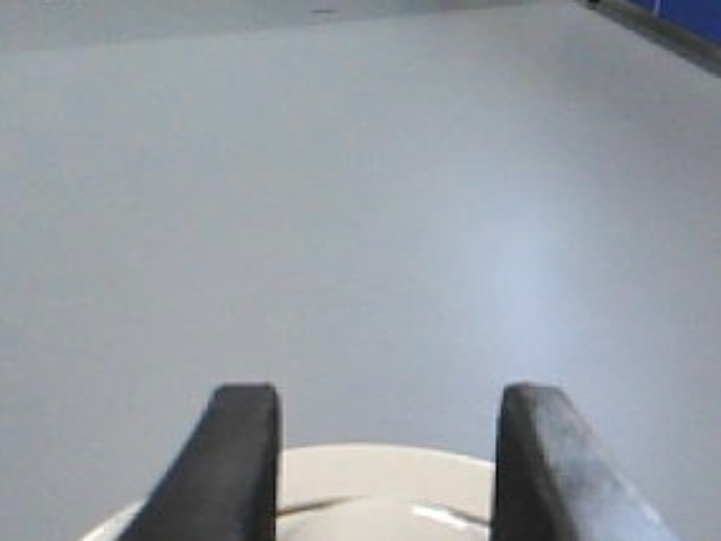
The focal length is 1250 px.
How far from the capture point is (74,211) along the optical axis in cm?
232.7

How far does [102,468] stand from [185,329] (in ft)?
1.19

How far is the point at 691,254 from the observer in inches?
96.00

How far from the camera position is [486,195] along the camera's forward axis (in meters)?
2.57

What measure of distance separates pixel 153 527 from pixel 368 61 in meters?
3.16

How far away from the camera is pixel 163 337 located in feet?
6.53

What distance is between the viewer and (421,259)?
230.1cm

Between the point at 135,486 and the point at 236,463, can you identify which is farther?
the point at 135,486

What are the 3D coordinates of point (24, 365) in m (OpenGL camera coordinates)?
(-0.501, -0.140, -1.884)

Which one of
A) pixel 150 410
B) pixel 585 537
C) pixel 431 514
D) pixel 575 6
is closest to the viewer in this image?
pixel 585 537

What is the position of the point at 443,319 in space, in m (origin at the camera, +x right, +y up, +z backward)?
(0.141, -0.085, -2.123)

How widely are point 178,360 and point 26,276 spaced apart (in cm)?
35.0

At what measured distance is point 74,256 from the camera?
7.153ft

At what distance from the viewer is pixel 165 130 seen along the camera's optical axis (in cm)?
268.5

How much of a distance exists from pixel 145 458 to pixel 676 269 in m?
1.14

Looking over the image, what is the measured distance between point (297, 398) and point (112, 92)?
1.24m

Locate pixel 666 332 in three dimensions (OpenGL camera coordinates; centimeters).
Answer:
(52.9, -10.8, -216.0)

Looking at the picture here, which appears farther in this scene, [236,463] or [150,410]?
[150,410]

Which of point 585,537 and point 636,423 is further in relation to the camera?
point 636,423

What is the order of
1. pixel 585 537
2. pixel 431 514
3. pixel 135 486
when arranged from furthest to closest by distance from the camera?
pixel 135 486 → pixel 431 514 → pixel 585 537

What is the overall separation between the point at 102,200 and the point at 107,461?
2.587 feet

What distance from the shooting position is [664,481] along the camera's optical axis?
1798 millimetres

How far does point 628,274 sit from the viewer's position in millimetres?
2338
